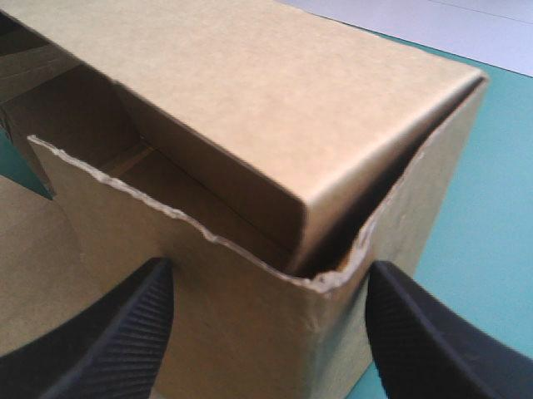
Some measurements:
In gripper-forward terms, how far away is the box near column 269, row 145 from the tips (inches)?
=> 0.2
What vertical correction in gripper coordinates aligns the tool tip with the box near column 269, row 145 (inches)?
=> up: 1.7
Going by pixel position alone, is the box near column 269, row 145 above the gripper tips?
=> yes
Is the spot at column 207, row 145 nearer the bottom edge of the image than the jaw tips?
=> no
